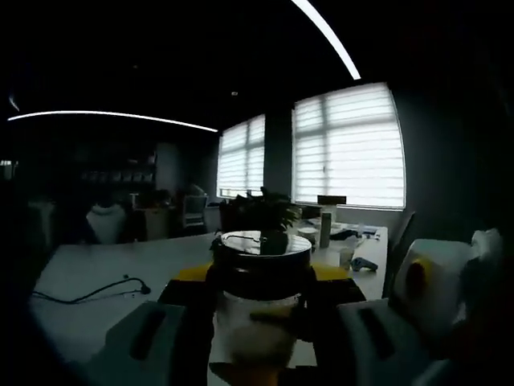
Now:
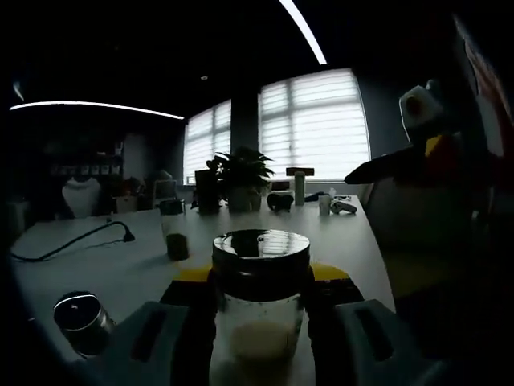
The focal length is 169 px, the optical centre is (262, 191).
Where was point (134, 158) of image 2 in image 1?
[168, 167]
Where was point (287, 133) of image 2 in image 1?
[321, 153]
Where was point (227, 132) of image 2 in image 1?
[261, 148]
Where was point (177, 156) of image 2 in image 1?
[212, 167]
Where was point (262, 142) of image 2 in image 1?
[296, 161]
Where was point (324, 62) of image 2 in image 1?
[358, 76]
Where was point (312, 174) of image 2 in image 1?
[344, 202]
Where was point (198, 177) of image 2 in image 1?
[222, 212]
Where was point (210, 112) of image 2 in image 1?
[244, 126]
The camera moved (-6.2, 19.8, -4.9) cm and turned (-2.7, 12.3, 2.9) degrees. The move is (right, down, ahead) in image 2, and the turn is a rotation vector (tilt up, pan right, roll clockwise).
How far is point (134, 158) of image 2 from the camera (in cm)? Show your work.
Match in image 1: (168, 167)
Lens distortion: too large to triangulate
Depth by eye ≈ 375.2 cm
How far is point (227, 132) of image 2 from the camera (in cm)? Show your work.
Match in image 1: (261, 148)
Lens distortion: small
Corrected for the turn = (261, 148) rotated by (2.7, -12.3, -2.9) degrees = (221, 139)
Parallax in y = 139 - 132 = 7 px, too small to triangulate
Depth by eye ≈ 319.8 cm
